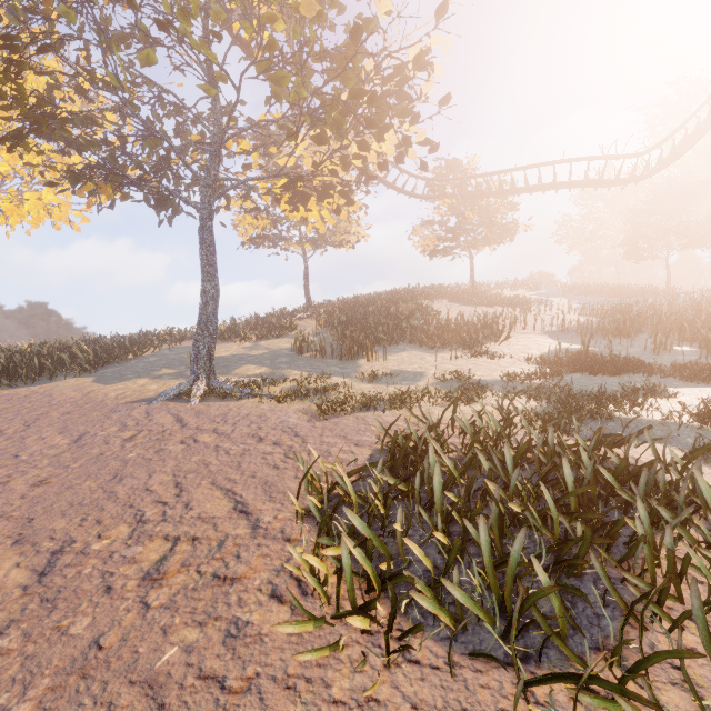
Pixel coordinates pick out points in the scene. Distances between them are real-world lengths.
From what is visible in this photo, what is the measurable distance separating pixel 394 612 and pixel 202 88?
14.1m

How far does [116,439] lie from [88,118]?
10.3 metres

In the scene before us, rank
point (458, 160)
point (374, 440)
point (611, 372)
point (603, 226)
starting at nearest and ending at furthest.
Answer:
point (374, 440) → point (611, 372) → point (458, 160) → point (603, 226)

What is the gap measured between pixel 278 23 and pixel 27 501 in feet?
40.7

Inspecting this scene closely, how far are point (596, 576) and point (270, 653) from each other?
3.19m

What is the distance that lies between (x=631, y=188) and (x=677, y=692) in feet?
207

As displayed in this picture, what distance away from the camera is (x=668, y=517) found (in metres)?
3.76

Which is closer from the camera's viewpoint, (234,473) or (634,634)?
(634,634)

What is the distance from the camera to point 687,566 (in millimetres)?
3326

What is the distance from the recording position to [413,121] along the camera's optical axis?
12.0 m

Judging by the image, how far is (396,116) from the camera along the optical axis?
39.7 ft

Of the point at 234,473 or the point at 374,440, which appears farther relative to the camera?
the point at 374,440

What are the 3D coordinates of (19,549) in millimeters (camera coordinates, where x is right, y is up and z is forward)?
(-3896, -2247, 4121)

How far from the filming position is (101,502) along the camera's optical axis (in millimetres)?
5145

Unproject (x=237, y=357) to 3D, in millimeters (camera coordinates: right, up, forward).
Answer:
(-5975, -84, 17953)

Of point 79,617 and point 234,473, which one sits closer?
point 79,617

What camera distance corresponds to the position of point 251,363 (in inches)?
642

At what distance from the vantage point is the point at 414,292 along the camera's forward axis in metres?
34.4

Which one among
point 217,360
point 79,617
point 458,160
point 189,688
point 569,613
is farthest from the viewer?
point 458,160

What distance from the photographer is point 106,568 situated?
12.4ft

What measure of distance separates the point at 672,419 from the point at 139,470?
1128 centimetres

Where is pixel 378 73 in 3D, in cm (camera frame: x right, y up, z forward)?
(83, 1021, 1289)

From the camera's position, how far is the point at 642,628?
2664mm
